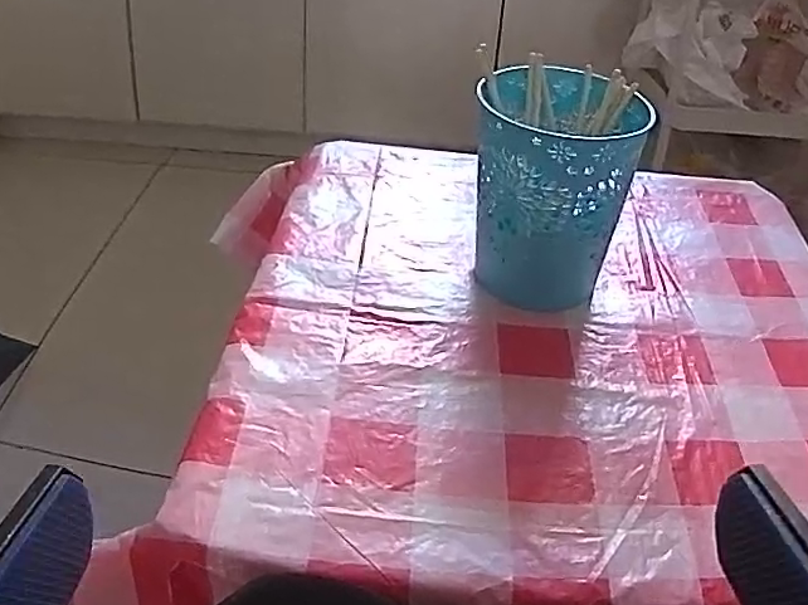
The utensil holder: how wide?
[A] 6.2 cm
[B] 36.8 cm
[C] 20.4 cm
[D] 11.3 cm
D
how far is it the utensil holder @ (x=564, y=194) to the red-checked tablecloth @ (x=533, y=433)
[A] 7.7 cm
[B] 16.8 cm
B
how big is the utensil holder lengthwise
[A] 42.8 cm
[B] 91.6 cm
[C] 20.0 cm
C
